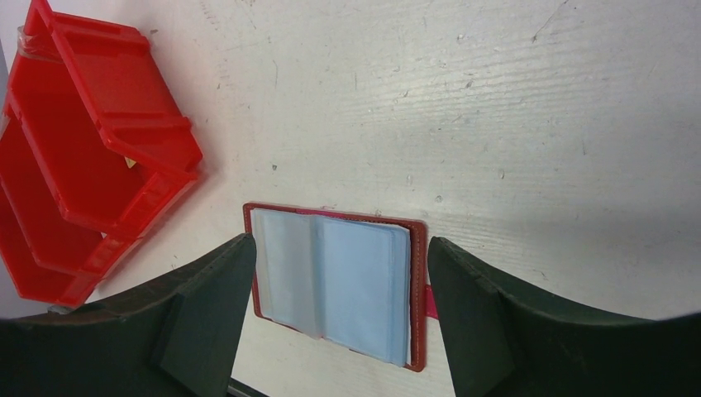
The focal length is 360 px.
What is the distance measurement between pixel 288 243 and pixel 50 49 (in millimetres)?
269

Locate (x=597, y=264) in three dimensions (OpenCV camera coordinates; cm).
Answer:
(12.4, 3.3, 17.7)

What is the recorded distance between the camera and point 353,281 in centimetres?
24.8

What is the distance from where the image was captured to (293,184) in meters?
0.274

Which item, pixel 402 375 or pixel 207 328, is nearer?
pixel 207 328

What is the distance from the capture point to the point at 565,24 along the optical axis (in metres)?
0.164

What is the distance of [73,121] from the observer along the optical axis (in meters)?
0.354

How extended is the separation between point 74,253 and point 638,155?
1.704 ft

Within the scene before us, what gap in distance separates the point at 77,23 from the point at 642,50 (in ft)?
1.233

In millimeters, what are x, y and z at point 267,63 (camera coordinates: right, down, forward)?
(-59, -99, 264)

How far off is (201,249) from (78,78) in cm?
17.6

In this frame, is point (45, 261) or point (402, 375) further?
point (45, 261)

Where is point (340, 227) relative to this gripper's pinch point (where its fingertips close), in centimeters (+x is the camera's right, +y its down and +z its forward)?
(-0.2, 0.2, 9.8)

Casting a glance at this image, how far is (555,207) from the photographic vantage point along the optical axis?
18.2 centimetres

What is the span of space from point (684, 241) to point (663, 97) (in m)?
0.064

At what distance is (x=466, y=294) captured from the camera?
10.3 cm

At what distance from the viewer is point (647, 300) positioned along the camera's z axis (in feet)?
0.552

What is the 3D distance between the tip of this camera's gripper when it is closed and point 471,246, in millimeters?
97

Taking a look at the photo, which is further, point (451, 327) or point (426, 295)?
point (426, 295)

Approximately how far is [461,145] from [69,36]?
0.303 metres

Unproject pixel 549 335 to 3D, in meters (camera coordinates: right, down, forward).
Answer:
(0.035, 0.024, 0.062)

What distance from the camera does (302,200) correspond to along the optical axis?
27.3 centimetres

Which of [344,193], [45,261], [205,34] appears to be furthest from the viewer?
[45,261]

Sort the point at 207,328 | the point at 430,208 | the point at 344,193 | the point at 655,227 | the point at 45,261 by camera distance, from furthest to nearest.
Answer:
1. the point at 45,261
2. the point at 344,193
3. the point at 430,208
4. the point at 655,227
5. the point at 207,328

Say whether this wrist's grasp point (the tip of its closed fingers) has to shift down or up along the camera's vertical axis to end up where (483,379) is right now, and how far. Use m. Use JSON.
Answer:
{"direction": "down", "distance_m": 0.028}

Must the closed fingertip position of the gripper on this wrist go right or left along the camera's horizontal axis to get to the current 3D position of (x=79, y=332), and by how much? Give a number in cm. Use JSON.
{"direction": "left", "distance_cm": 3.6}

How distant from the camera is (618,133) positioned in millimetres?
162
